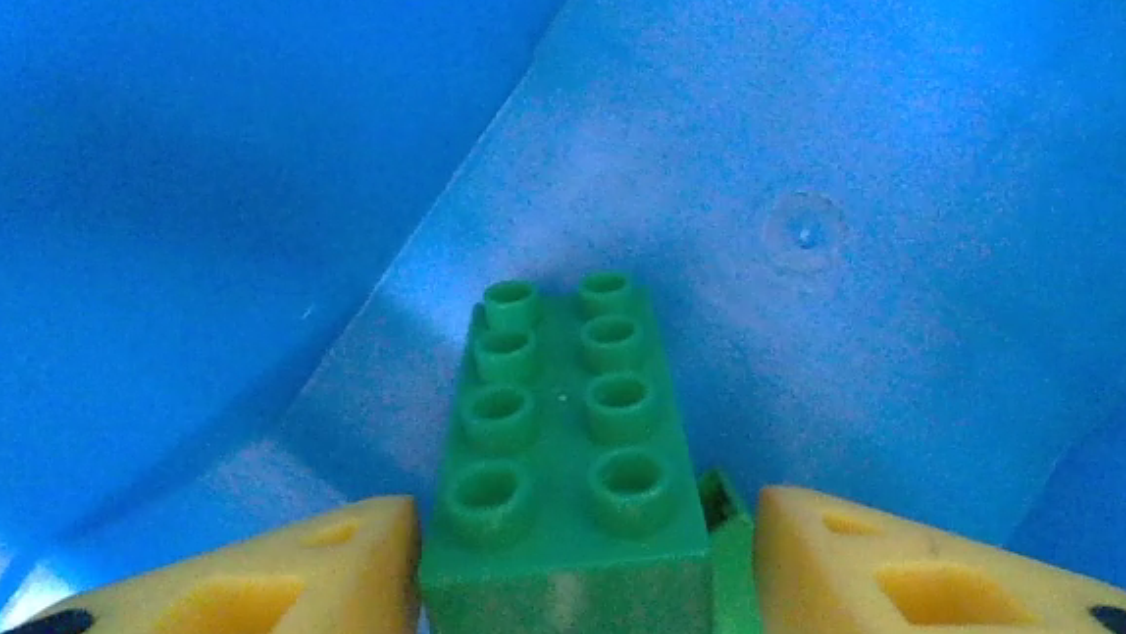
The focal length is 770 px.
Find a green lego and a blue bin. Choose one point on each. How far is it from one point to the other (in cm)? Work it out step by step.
Green lego: at (567, 570), depth ≈ 7.7 cm
Blue bin: at (860, 173), depth ≈ 14.6 cm
Offset across the image ≈ 7.2 cm
Depth offset = 14.6 − 7.7 = 6.9 cm
Straight-line distance = √(offset across the image² + depth offset²) = √(7.2² + 6.9²) = 10.0 cm
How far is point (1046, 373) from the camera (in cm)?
14.2
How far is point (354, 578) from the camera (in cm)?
7.0
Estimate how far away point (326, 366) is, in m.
0.149
